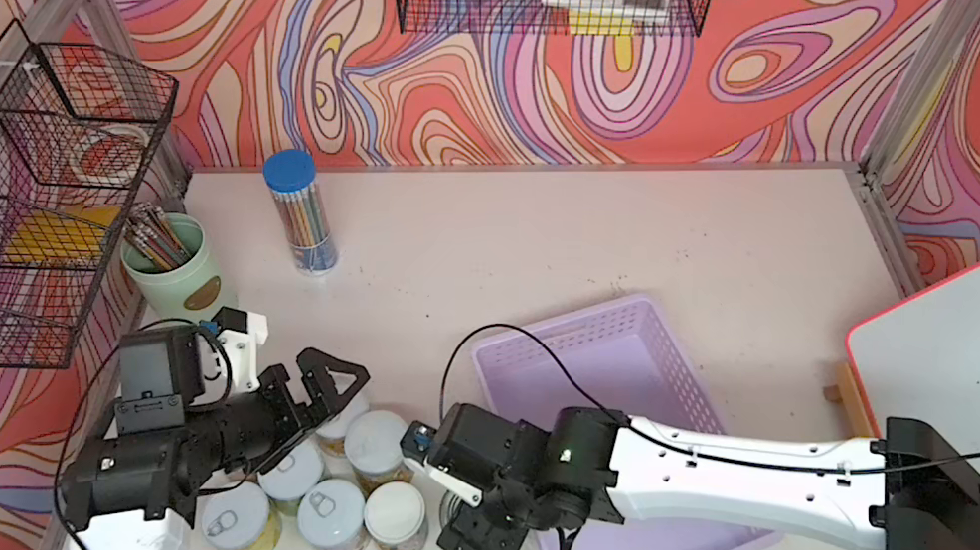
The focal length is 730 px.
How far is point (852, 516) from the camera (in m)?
0.445
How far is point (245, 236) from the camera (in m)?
1.185
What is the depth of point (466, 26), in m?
1.068
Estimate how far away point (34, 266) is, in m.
0.769
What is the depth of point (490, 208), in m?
1.231
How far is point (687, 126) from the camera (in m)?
1.209
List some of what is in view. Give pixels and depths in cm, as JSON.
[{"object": "yellow item in left basket", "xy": [66, 236], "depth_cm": 72.7}, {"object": "items in back basket", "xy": [595, 6], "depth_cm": 92.2}, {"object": "clear tube blue lid", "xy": [291, 174], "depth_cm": 95.0}]
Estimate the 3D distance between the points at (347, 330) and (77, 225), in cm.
48.2
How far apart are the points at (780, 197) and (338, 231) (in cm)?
75.6
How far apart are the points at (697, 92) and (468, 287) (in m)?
0.479
